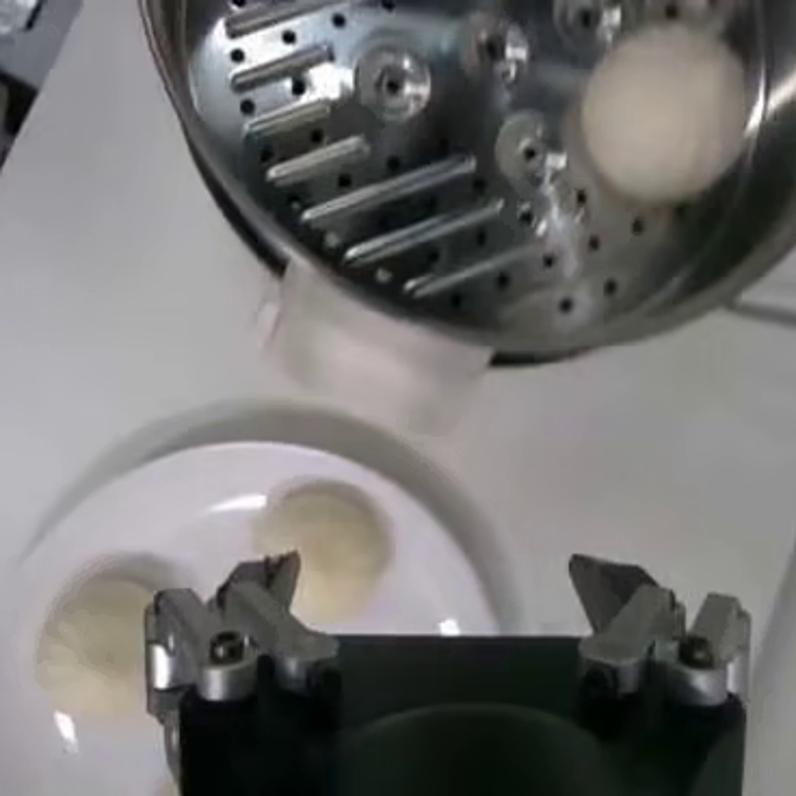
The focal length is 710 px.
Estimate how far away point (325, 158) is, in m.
0.322
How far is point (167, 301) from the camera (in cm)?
45.2
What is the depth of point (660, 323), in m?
0.268
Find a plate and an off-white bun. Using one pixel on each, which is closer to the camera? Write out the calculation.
Plate: pixel (158, 528), depth ≈ 43.5 cm
Off-white bun: pixel (662, 111), depth ≈ 30.3 cm
Depths: 30.3 < 43.5
Closer: off-white bun
